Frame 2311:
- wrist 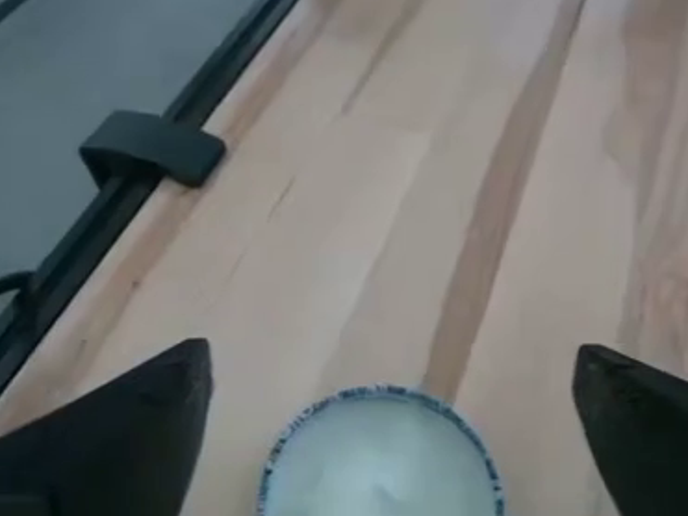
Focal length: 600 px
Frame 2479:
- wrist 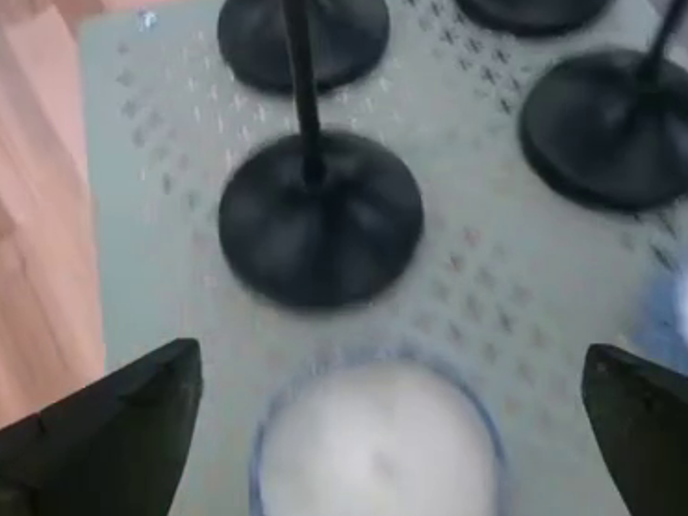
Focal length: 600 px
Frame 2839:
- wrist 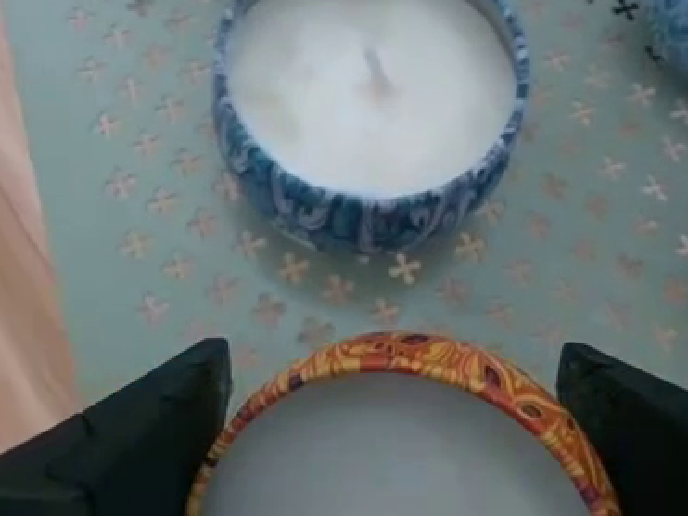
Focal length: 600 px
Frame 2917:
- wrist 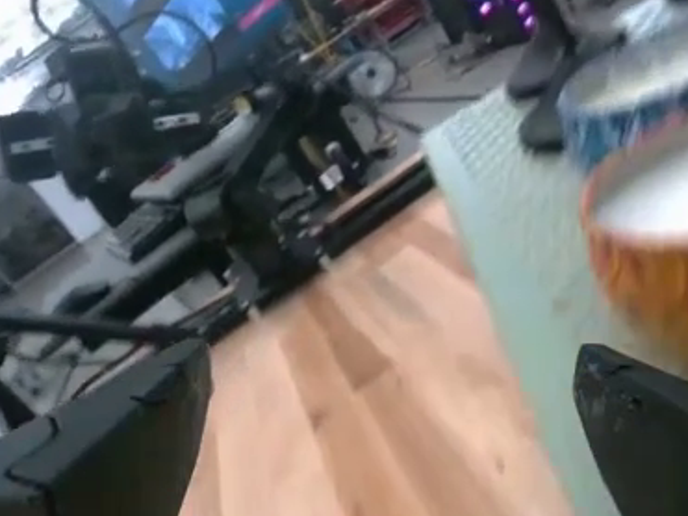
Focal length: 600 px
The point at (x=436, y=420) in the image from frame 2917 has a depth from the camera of 402 mm.
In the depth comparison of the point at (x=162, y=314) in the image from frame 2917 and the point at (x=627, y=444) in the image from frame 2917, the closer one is the point at (x=627, y=444) in the image from frame 2917.
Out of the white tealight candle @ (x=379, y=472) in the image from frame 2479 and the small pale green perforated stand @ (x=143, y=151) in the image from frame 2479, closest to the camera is the white tealight candle.
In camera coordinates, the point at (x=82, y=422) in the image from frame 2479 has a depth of 71 mm.
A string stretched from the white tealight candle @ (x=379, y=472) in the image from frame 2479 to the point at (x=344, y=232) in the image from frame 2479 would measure 78 mm.
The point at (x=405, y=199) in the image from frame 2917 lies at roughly 777 mm from the camera.
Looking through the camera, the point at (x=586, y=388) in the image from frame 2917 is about 104 mm away.
